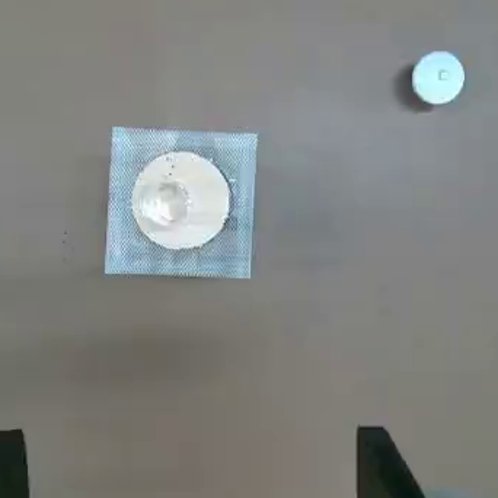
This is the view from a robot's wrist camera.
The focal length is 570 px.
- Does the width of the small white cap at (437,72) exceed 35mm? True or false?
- True
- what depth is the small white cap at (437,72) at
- Roughly 562mm from the viewpoint.
